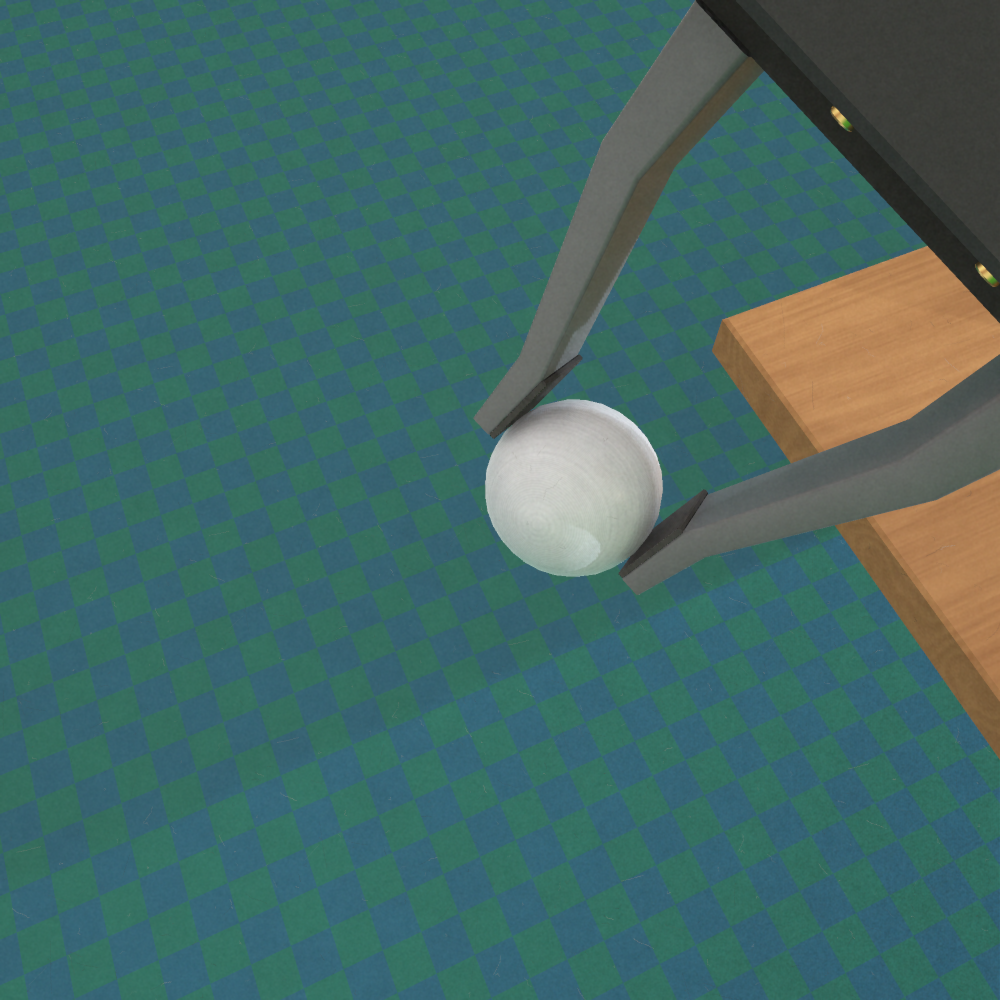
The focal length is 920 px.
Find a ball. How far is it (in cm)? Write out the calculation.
Location: (573, 488)
Endpoints: (511, 426), (636, 550)
Size in the image = √((636 - 511)² + (550 - 426)²) = 176 px
Actual size ≈ 4.1 cm
Depth = focal length × actual size / size in the image = 920 × 4.1 / 176 = 21.4 cm
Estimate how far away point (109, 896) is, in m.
1.098
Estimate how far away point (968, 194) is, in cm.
13.7
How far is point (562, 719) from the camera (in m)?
1.209
